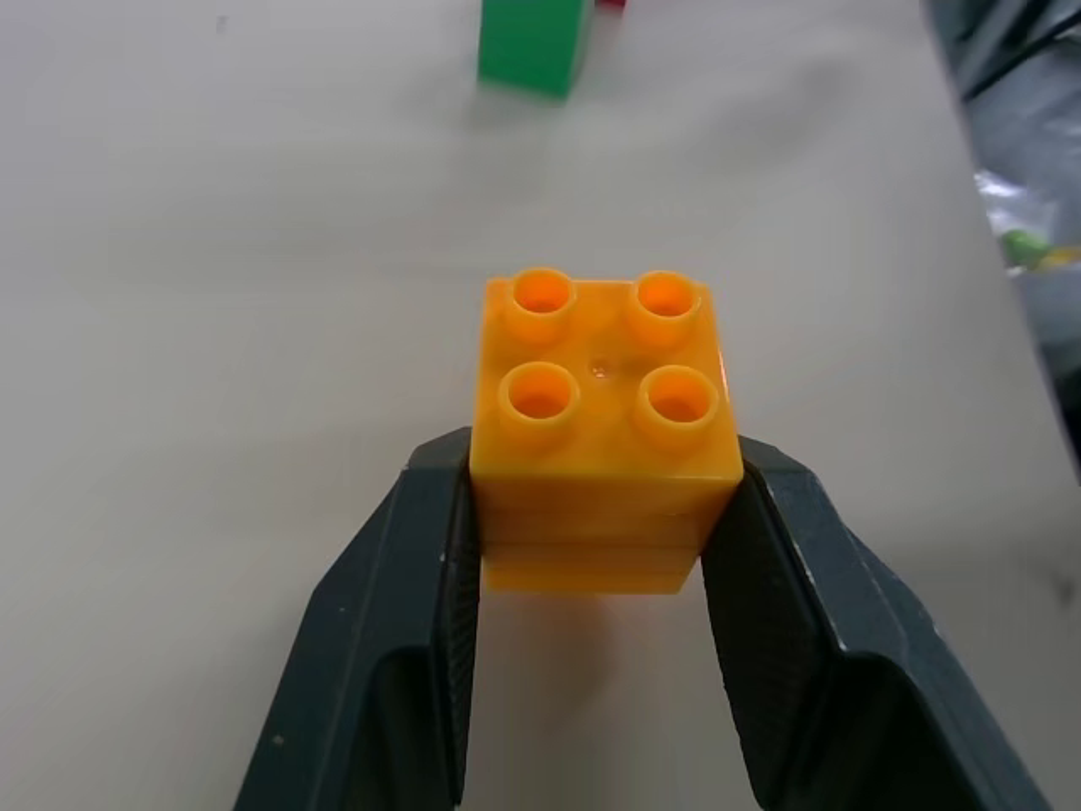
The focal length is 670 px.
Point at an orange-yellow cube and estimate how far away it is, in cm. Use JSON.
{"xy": [605, 468], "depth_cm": 7.7}
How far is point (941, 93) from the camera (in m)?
0.244
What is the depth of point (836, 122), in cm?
22.1
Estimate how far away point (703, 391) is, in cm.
7.9
